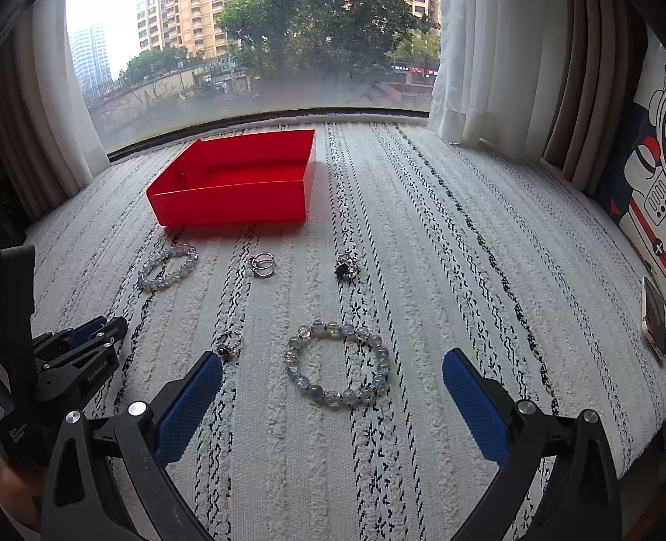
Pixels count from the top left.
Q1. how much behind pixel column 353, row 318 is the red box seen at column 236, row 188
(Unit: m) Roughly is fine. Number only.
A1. 0.05

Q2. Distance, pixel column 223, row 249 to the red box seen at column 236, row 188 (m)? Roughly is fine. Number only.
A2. 0.07

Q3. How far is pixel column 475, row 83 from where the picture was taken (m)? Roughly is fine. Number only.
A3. 0.39

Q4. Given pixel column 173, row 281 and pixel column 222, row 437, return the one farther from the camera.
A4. pixel column 173, row 281

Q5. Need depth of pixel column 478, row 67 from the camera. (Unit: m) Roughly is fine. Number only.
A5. 0.36

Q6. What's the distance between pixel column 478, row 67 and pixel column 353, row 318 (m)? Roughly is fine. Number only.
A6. 0.55

